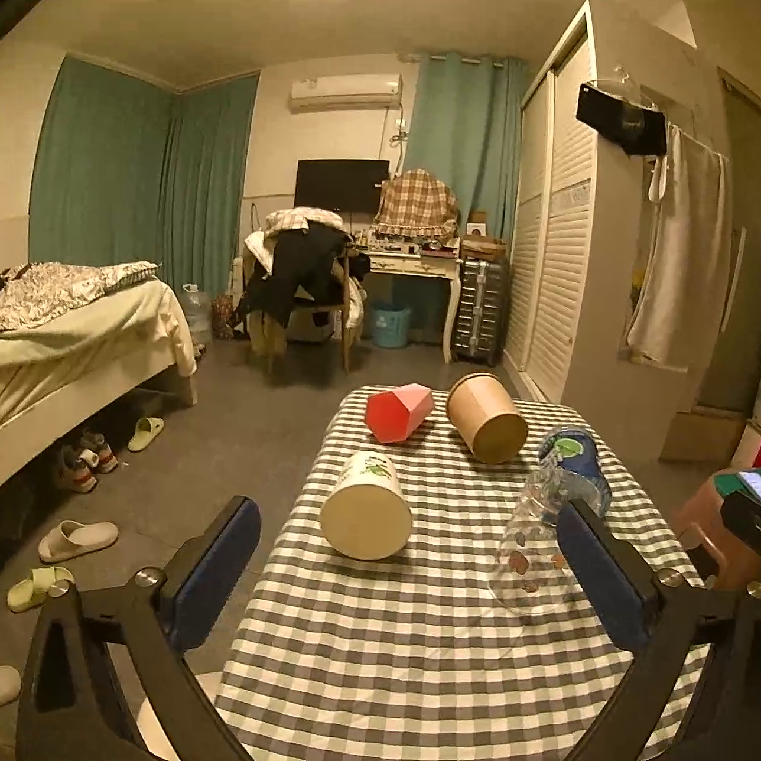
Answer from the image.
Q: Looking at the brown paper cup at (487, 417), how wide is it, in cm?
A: 7.5 cm
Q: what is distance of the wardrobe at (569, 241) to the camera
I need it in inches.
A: 57.3 in
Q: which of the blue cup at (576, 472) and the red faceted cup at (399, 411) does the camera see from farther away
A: the red faceted cup
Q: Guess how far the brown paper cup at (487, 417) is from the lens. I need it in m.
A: 0.402 m
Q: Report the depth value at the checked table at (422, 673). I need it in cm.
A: 18.1 cm
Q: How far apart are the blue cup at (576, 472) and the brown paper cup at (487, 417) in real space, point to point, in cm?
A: 12.7 cm
